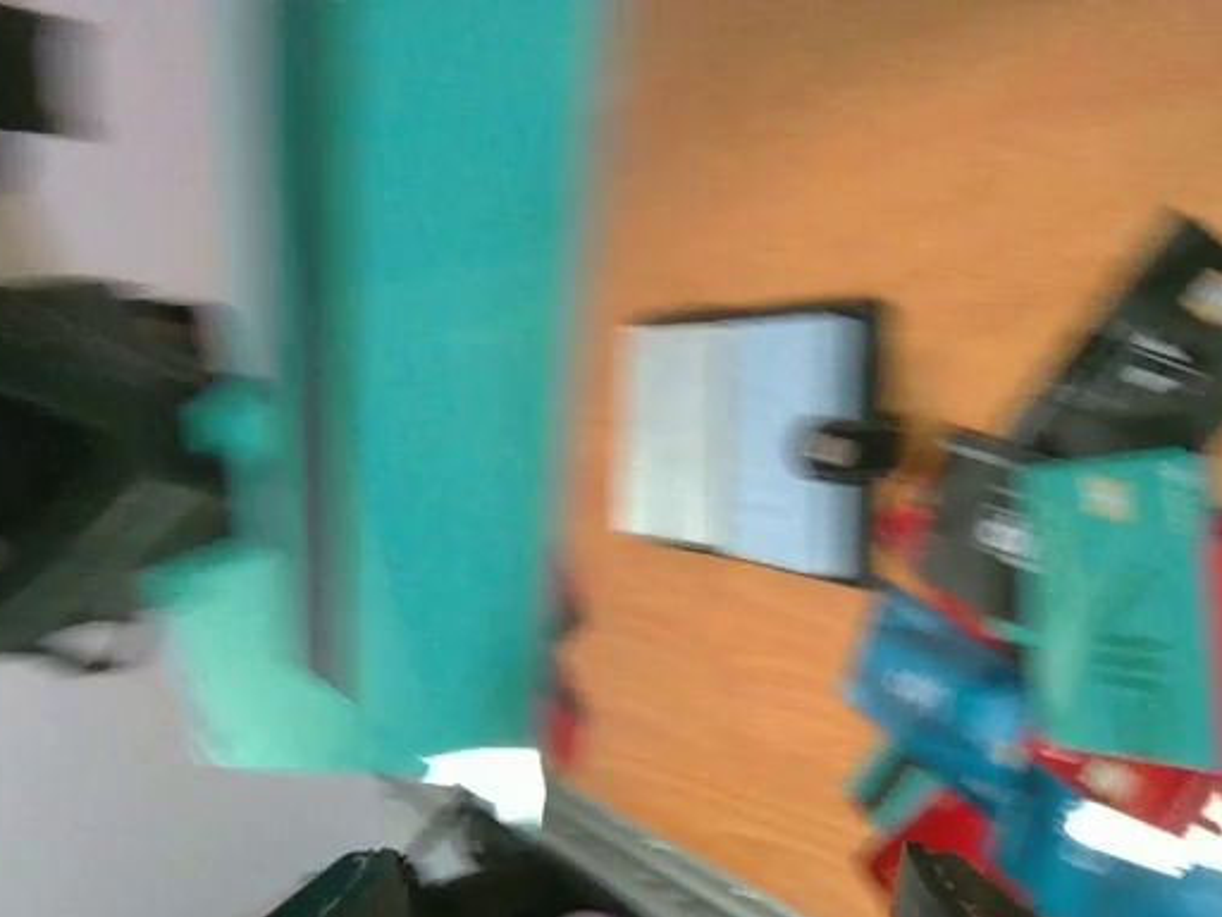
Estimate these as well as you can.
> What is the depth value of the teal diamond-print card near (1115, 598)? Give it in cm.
Approximately 26.5 cm
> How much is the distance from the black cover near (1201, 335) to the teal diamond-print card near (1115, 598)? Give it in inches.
Approximately 2.9 in
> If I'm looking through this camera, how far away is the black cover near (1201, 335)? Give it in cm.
Approximately 24.1 cm
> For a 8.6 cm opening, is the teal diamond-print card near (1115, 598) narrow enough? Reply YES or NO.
YES
